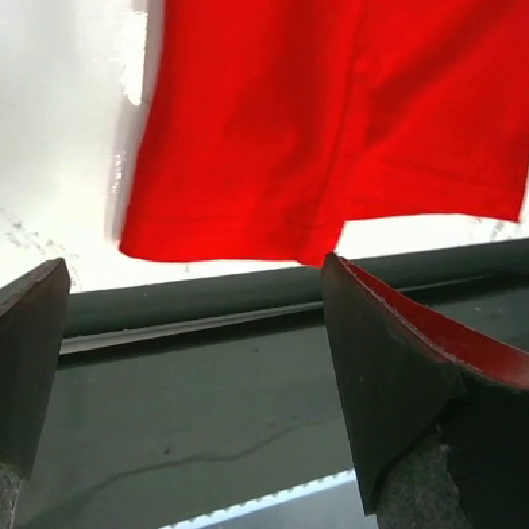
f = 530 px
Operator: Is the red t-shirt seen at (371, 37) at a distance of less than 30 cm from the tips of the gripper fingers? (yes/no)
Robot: Yes.
